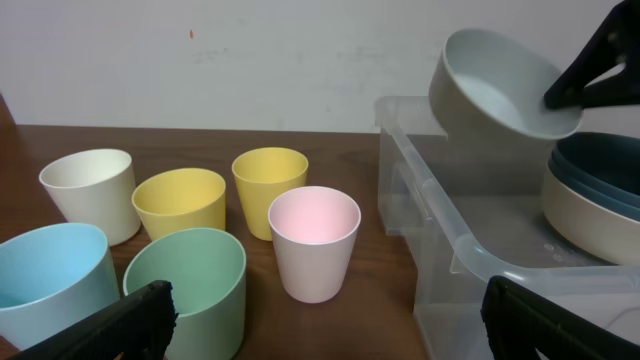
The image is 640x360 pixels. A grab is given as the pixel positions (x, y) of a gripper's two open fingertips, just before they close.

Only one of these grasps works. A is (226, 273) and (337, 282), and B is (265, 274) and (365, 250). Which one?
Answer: B

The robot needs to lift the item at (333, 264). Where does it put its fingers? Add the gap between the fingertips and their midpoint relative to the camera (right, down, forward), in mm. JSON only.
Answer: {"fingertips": [[261, 258], [365, 264]], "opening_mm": 82, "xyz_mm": [-7, 64, 258]}

